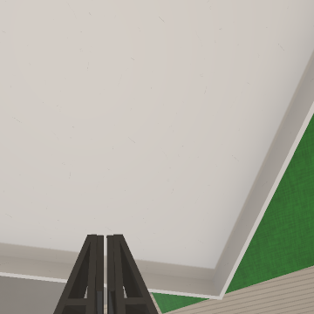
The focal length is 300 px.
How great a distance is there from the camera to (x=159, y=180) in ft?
0.901

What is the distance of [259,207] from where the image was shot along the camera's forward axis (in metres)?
0.284

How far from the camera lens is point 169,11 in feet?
0.714

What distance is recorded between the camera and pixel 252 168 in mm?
287

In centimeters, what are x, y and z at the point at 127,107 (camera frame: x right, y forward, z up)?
(-2.4, 24.1, 4.0)

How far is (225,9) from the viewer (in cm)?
22.5

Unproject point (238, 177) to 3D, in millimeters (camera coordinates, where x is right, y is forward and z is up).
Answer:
(73, 288, -19)

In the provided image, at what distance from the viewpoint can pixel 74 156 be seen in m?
0.250

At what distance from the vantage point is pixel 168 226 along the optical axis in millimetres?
298

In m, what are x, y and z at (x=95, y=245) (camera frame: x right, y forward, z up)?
(-0.020, 0.098, -0.029)

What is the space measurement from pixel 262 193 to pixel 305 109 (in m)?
0.079

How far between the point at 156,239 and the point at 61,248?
0.095 m

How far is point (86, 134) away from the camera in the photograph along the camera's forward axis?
0.799 ft

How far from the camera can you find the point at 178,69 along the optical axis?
0.236 meters
